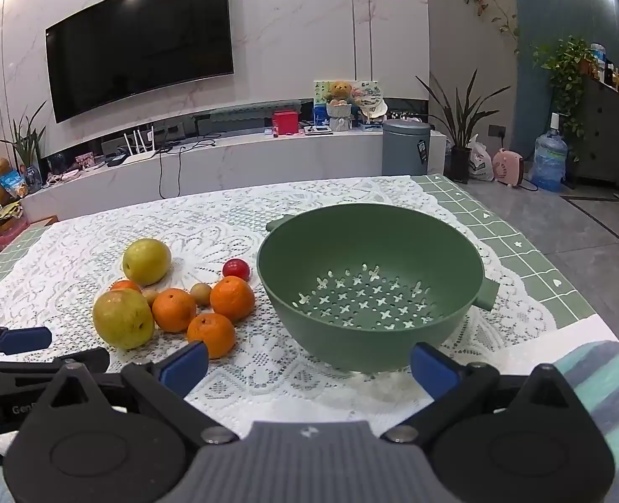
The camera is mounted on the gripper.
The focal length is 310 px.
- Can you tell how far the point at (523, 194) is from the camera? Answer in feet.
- Maybe 5.5 feet.
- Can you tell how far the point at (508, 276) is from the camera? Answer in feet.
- Maybe 1.1 feet.
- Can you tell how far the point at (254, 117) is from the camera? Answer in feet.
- Maybe 5.8 feet.
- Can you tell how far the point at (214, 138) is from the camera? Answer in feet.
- Maybe 5.6 feet.
